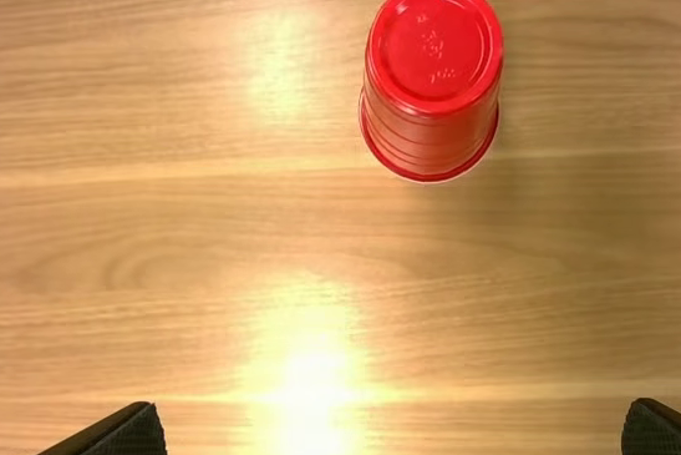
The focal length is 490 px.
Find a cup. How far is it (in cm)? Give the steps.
Location: (436, 39)
Opposite edges: (364, 74), (498, 86)
Span in the image = √((498 - 364)² + (86 - 74)²) = 135 px
Actual span ≈ 6.3 cm
Distance = focal length · actual span / span in the image = 490 · 6.3 / 135 = 22.9 cm
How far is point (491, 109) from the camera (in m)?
0.26
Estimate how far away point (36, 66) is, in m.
0.34
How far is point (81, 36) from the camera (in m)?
0.34
